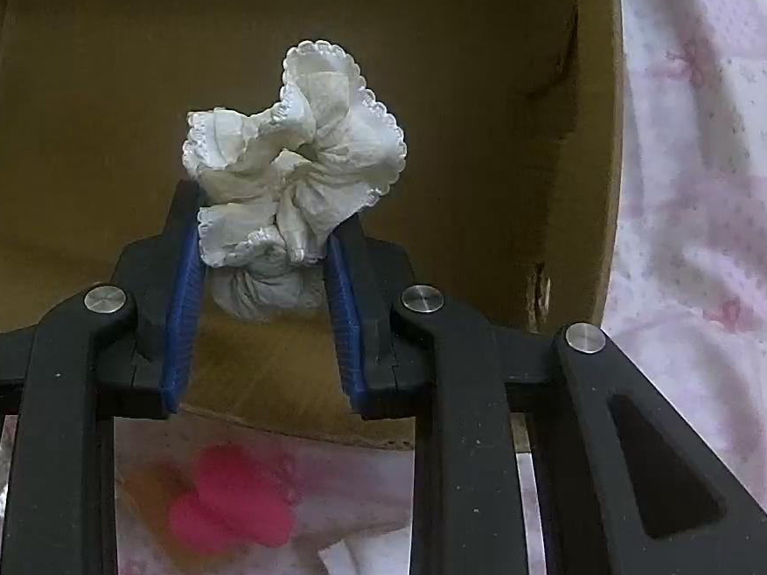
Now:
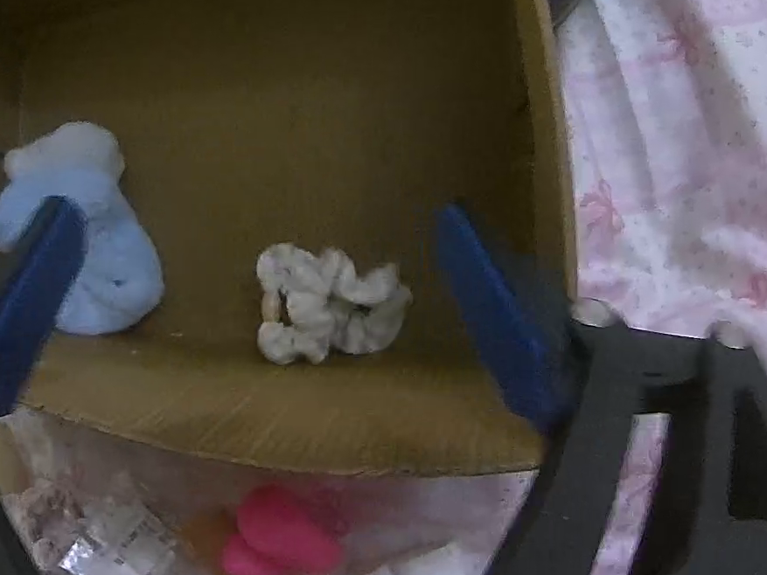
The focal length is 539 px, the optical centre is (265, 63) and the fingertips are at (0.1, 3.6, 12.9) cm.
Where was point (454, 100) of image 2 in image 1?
[471, 73]
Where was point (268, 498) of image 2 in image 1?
[226, 457]
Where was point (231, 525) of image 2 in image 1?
[179, 482]
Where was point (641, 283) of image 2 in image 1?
[620, 288]
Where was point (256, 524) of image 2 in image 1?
[213, 485]
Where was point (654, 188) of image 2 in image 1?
[644, 196]
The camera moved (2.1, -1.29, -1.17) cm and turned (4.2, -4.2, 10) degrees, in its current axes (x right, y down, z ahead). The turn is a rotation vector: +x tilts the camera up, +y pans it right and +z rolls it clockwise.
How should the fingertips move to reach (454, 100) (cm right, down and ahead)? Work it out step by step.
In image 1: (471, 73)
Lens distortion: small
Corrected for the turn = (471, 73) rotated by (-4.2, 4.2, -10) degrees = (520, 73)
Disparity in x = 520 - 454 = 66 px
Pixels from centre = 520 - 265 = 255 px
Depth = (focal length * move right - pixels from centre * move ahead) / disparity = (539 * 2.1 - 255 * (-1.17)) / 66 = (1131.9 - (-298.35)) / 66 = 1430.25 / 66 = 21.7 cm
Right of the camera: about 8.0 cm
Down from the camera: about 1.6 cm
Offset = (right, down, depth) - fingertips = (8.0, 1.6, 21.7) - (0.1, 3.6, 12.9) = (7.9, -2.0, 8.8) cm
Is that point where the fingertips would close? no
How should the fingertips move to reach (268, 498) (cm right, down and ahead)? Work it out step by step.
In image 1: (226, 457)
Lens distortion: too large to triangulate
Depth: about 14.7 cm
Right of the camera: about 0.1 cm
Down from the camera: about 15.7 cm
Offset = (right, down, depth) - fingertips = (0.1, 15.7, 14.7) - (0.1, 3.6, 12.9) = (0.0, 12.1, 1.8) cm
Is that point where the fingertips would close? no
